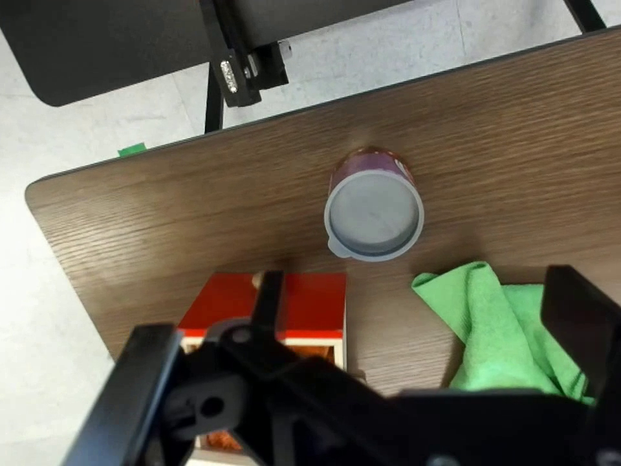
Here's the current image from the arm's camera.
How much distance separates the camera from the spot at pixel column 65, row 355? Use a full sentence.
From the look of it, the spot at pixel column 65, row 355 is 158.2 cm from the camera.
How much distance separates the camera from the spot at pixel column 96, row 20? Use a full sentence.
From the look of it, the spot at pixel column 96, row 20 is 35.5 cm from the camera.
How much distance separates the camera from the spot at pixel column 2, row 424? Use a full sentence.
From the look of it, the spot at pixel column 2, row 424 is 177.3 cm from the camera.
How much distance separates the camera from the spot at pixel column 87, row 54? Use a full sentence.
From the look of it, the spot at pixel column 87, row 54 is 36.8 cm from the camera.
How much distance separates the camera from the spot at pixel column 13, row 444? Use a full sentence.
From the look of it, the spot at pixel column 13, row 444 is 181.4 cm from the camera.
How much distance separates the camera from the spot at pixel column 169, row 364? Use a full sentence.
From the look of it, the spot at pixel column 169, row 364 is 10.3 cm from the camera.
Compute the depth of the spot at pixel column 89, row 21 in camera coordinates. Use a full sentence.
Seen from the camera, the spot at pixel column 89, row 21 lies at a depth of 35.6 cm.
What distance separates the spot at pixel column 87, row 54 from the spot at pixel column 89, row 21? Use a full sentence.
The direct distance between the spot at pixel column 87, row 54 and the spot at pixel column 89, row 21 works out to 2.5 cm.
